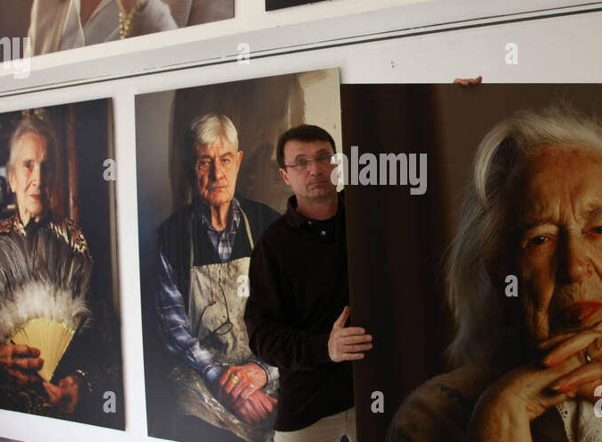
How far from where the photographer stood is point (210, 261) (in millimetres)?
3014

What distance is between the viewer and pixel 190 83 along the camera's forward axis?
10.1 ft

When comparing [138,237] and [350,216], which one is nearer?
[350,216]

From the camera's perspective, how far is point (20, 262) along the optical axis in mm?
3830

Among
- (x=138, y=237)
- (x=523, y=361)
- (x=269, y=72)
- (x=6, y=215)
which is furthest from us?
(x=6, y=215)

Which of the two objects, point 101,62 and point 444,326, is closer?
point 444,326

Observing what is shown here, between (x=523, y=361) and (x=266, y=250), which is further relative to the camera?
(x=266, y=250)

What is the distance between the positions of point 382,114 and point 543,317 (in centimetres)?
83

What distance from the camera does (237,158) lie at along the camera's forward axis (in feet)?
9.47

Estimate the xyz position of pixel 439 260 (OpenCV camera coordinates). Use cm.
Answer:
(46, 13, 164)

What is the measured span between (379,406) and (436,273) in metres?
0.46

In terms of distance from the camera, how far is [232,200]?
2.92m

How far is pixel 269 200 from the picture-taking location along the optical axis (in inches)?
110

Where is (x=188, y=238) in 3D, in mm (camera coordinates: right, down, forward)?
(-613, 100, 3094)

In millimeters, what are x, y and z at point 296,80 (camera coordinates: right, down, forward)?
(-8, -715, 2682)

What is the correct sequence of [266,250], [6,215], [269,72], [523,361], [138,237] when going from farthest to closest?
[6,215]
[138,237]
[269,72]
[266,250]
[523,361]

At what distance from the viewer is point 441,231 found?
164 centimetres

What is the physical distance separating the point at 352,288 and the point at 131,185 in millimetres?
2067

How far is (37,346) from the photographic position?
3.80m

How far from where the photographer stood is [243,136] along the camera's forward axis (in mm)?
2856

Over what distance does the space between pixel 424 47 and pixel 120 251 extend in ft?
7.19

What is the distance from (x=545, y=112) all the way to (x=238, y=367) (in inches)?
81.3

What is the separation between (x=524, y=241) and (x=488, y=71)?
38.6 inches
